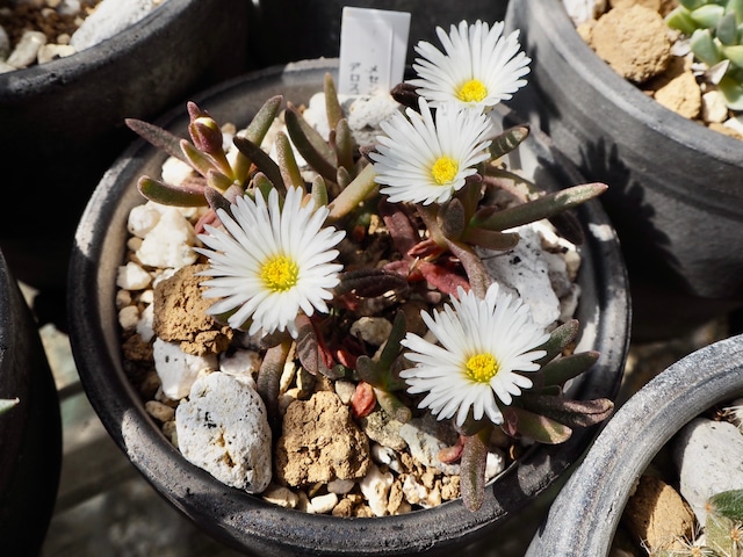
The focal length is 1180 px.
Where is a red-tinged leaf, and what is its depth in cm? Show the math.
Location: (473, 472)
Edges: (471, 511), (474, 435)
Size in pixels = sqrt((474 - 471)**2 + (511 - 435)**2) = 76 px
Real size ~ 1.3 cm
Depth = focal length * real size / size in pixels = 1180 * 1.3 / 76 = 20.2 cm
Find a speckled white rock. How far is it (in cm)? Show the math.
Location: (226, 432)
Edges: (199, 378), (258, 492)
Size in pixels = sqrt((258 - 199)**2 + (492 - 378)**2) = 128 px
Real size ~ 2.3 cm
Depth = focal length * real size / size in pixels = 1180 * 2.3 / 128 = 21.2 cm
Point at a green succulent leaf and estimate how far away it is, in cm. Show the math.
Location: (536, 208)
Edges: (470, 225), (607, 187)
Size in pixels = sqrt((607 - 470)**2 + (225 - 187)**2) = 142 px
Real size ~ 2.6 cm
Depth = focal length * real size / size in pixels = 1180 * 2.6 / 142 = 21.6 cm
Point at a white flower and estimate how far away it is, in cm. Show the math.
Location: (474, 355)
Edges: (419, 404), (528, 310)
Size in pixels = sqrt((528 - 419)**2 + (404 - 310)**2) = 144 px
Real size ~ 2.3 cm
Depth = focal length * real size / size in pixels = 1180 * 2.3 / 144 = 18.8 cm
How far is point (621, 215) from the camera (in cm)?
25.2
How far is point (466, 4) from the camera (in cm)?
27.2
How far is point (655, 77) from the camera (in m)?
0.249
